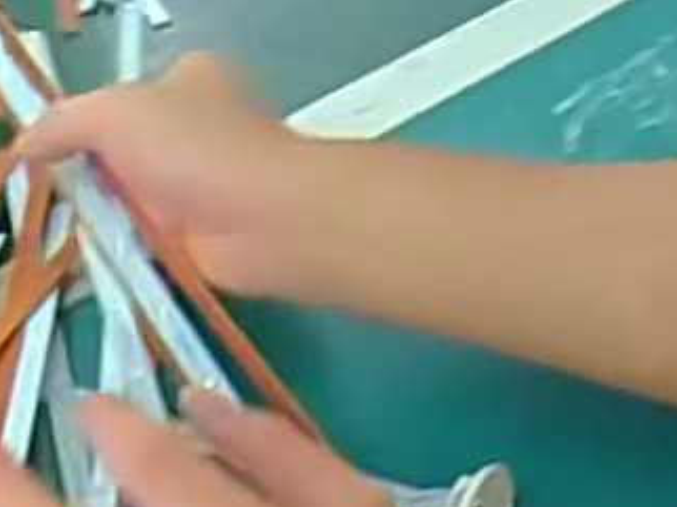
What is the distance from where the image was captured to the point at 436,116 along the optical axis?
607 millimetres

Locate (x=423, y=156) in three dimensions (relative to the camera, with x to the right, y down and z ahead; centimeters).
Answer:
(2.8, -3.2, 44.0)

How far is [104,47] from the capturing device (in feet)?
2.278

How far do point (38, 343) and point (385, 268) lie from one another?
15.8cm

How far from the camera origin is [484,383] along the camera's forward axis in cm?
47.9

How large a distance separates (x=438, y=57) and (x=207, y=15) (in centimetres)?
14.0

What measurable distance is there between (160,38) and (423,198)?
0.963ft

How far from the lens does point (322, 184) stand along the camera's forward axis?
1.434ft

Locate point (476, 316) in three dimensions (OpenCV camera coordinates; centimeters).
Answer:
(4.3, 2.0, 42.2)

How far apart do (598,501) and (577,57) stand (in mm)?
244

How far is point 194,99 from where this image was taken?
0.466m

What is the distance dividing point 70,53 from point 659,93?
29.2 cm

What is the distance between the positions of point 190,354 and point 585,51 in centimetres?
26.7

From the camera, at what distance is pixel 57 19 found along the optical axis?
0.708 metres

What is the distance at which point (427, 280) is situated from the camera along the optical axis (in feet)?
1.395

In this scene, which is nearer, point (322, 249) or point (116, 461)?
point (116, 461)

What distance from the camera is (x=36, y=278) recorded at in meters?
0.550

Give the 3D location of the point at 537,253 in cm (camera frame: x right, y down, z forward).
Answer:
(6.2, 0.0, 41.9)

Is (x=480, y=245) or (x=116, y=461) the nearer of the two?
(x=116, y=461)

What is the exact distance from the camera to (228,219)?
44.8cm
